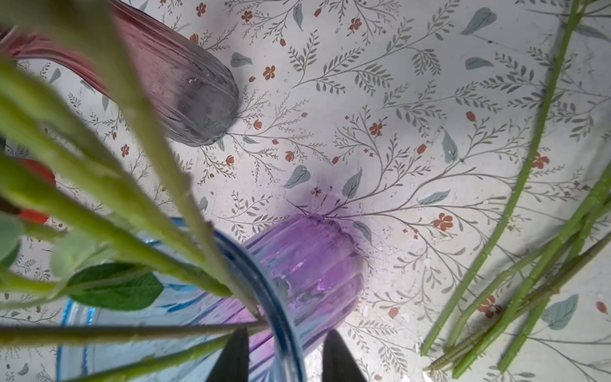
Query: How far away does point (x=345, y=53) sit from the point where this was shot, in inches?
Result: Depth: 12.2 inches.
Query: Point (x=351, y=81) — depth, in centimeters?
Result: Maybe 30.6 centimeters.
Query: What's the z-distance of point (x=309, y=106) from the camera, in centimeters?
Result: 31.6 centimeters or so.
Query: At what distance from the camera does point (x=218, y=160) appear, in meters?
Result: That's 0.342 meters.
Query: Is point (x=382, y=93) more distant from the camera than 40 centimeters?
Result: Nope.
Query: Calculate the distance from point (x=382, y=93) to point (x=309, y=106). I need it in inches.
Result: Roughly 3.1 inches.
